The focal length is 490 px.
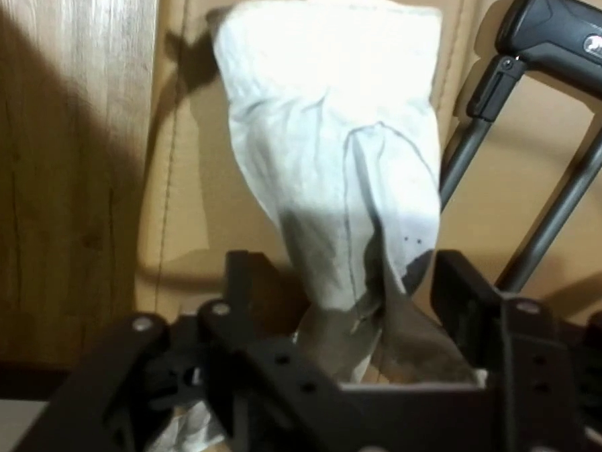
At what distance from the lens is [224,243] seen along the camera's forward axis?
166mm

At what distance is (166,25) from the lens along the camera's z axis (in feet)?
0.496

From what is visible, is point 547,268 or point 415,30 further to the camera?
point 547,268

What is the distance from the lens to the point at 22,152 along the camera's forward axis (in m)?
0.772

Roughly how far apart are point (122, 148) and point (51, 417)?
0.776 m

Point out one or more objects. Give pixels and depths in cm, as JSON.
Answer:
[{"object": "glove", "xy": [337, 142], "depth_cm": 14.5}]

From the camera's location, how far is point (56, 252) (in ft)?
2.689

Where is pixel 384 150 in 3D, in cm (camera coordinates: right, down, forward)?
(2.4, -2.2, 14.7)

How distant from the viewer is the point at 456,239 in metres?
0.431

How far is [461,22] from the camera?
384 mm

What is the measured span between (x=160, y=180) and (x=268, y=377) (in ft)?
0.299

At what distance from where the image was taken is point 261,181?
151mm

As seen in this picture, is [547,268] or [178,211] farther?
[547,268]

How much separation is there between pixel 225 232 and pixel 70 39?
733 millimetres

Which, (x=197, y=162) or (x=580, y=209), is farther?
(x=580, y=209)

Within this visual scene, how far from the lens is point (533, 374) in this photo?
9.5cm

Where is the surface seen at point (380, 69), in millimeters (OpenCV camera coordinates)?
(23, -47, 152)

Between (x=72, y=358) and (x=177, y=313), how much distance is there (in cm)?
82.2
